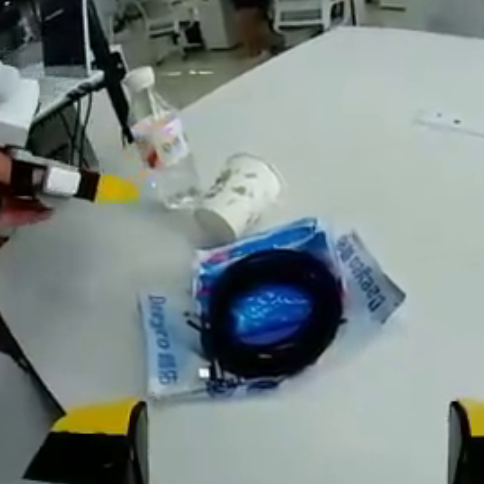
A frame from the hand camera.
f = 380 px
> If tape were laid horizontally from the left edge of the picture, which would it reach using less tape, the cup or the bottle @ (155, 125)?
The bottle.
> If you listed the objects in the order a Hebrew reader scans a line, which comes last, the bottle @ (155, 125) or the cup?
The bottle.
